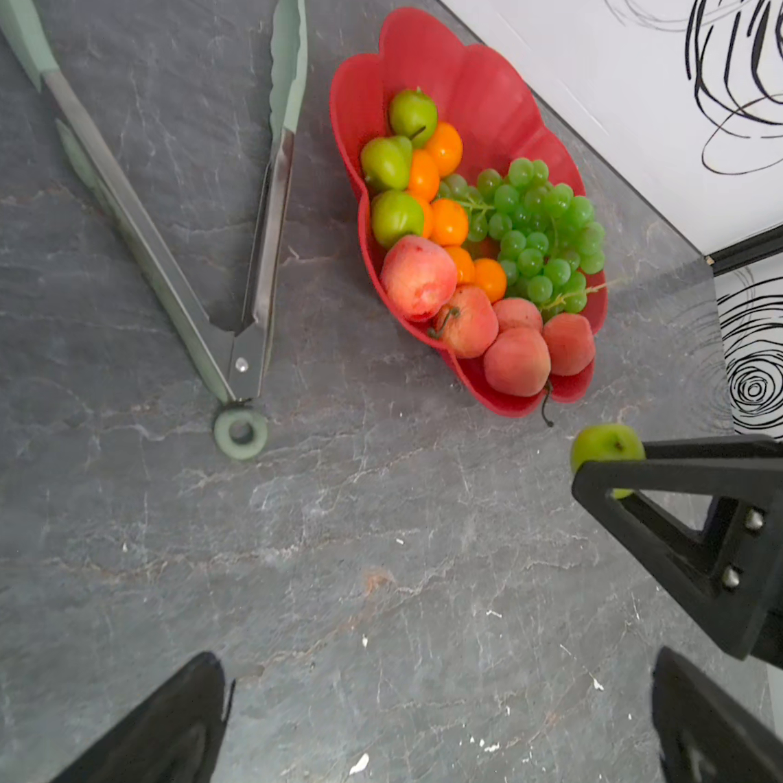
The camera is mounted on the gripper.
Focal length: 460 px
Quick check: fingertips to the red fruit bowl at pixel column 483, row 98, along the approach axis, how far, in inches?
Approx. 13.7in.

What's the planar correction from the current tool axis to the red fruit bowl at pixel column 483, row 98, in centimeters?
Right by 3.7cm, up by 12.8cm.

